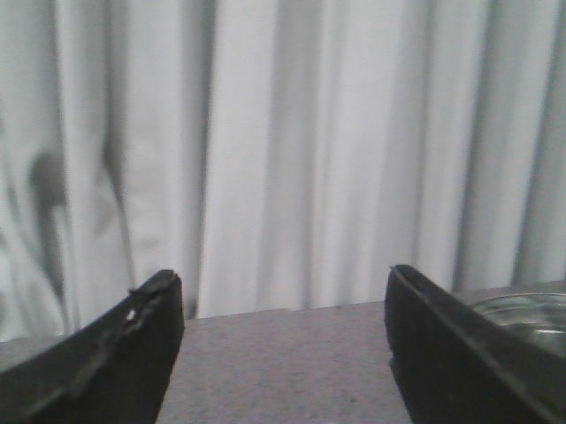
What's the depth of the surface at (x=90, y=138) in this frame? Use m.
0.525 metres
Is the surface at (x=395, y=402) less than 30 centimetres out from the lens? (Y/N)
N
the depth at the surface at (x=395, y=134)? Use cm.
59.6 centimetres
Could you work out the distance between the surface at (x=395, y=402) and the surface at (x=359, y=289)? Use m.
0.219 metres
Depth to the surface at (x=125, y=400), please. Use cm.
7.7 centimetres
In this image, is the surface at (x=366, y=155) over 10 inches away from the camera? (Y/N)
Y
